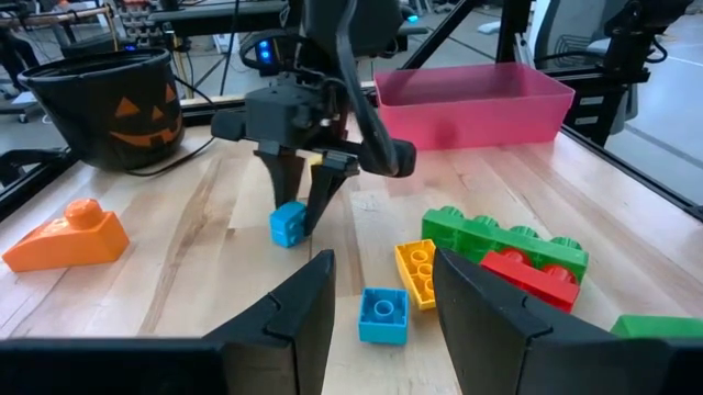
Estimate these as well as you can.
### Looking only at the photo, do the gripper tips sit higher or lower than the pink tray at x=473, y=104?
lower

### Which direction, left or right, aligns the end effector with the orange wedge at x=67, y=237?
left

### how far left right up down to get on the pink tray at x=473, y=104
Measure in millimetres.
139 mm right, then 17 mm up

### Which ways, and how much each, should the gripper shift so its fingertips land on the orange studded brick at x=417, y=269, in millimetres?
37 mm right, then 85 mm down, then 139 mm forward

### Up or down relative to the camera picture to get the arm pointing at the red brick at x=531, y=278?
down

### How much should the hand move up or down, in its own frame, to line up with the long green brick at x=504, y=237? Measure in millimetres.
67 mm down

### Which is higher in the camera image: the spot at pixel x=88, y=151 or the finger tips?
the spot at pixel x=88, y=151

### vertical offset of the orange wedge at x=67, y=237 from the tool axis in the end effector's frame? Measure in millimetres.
82 mm down

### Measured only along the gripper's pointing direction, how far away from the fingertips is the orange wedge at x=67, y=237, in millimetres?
184 mm

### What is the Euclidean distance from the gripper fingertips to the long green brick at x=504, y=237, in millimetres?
200 mm

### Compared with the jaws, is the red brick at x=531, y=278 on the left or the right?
right

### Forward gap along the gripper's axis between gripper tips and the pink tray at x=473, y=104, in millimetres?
365 mm

